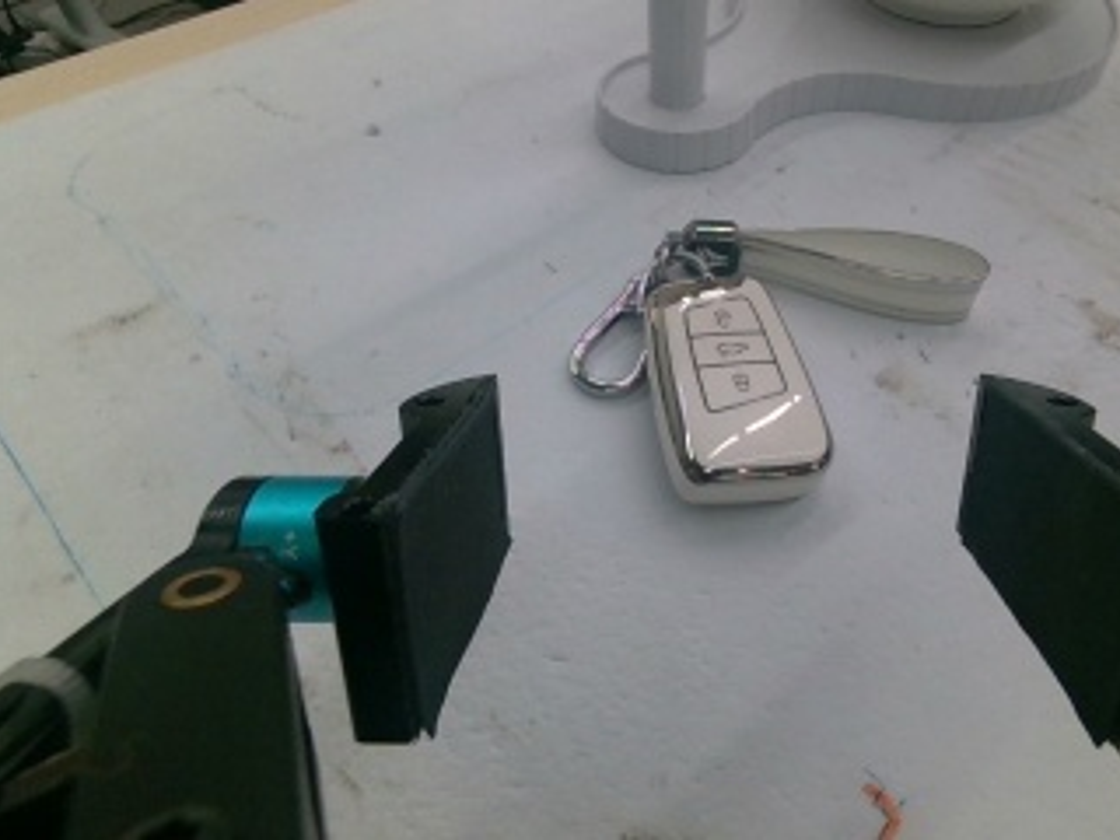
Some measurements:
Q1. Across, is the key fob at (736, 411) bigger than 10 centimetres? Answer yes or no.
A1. no

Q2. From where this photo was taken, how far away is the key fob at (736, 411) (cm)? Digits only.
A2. 18.4

